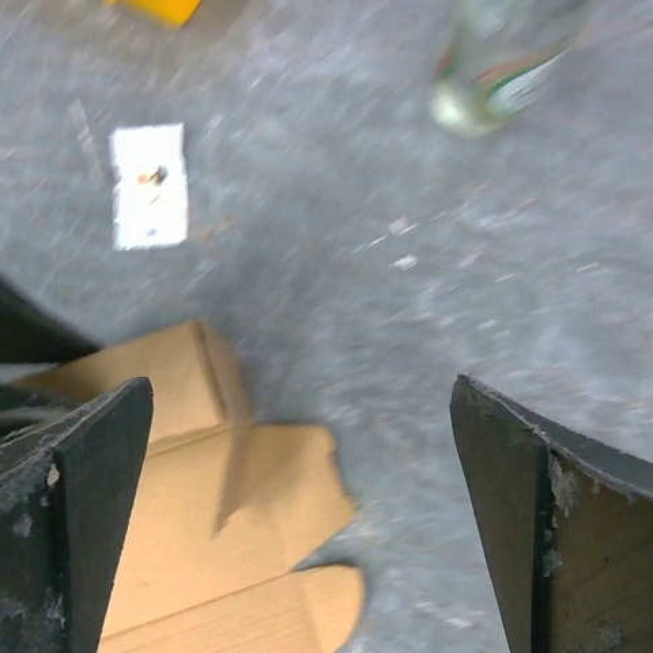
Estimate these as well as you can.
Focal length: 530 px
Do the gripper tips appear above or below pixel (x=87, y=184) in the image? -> below
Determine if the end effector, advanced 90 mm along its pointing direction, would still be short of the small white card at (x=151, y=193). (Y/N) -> Y
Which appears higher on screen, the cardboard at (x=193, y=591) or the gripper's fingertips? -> the gripper's fingertips
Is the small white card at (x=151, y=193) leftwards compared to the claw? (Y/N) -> Y
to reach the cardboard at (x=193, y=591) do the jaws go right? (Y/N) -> N
